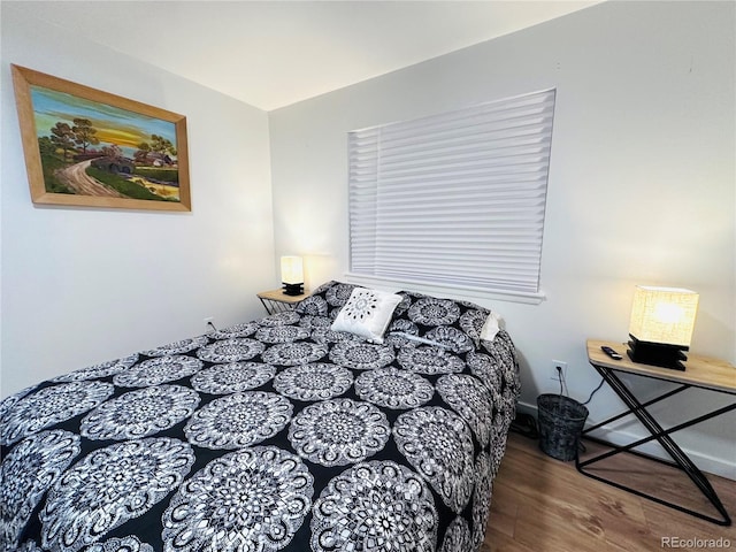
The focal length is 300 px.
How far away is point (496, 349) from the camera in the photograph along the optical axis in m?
1.79

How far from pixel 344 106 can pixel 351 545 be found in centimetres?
286

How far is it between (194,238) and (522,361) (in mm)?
2843

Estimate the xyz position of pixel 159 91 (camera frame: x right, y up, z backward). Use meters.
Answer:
(-1.63, 1.44, -2.34)

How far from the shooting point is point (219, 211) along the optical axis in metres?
2.83

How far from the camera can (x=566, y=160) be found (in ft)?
5.97

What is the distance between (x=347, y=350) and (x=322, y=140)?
201cm

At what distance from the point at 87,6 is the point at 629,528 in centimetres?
386

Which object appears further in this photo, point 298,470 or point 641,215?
point 641,215

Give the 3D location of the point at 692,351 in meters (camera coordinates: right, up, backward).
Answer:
(1.76, -0.41, -1.62)

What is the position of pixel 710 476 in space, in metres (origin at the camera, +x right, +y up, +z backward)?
(1.84, -1.08, -1.61)

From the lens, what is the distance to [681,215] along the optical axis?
62.2 inches

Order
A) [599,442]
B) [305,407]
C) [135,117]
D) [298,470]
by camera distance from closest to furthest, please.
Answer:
[298,470] → [305,407] → [599,442] → [135,117]

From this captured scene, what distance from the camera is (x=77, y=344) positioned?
6.84 ft

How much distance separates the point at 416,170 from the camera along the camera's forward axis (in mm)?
2328

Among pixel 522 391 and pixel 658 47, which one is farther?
pixel 522 391

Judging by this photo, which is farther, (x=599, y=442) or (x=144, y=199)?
(x=144, y=199)

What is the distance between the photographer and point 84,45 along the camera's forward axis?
1.96 m

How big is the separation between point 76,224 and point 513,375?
3014 millimetres

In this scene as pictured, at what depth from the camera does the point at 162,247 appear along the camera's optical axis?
2461 millimetres

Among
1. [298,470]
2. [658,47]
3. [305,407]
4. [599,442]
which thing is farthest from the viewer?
[599,442]

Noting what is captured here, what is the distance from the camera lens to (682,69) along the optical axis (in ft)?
4.97

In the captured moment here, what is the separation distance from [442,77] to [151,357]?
8.39 ft
